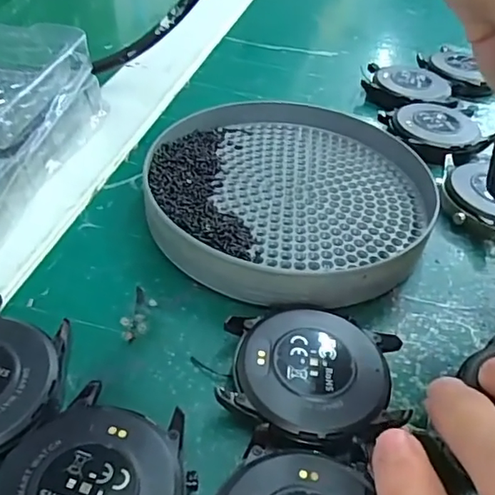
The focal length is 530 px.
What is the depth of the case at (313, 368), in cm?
15.5
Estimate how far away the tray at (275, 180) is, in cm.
21.6
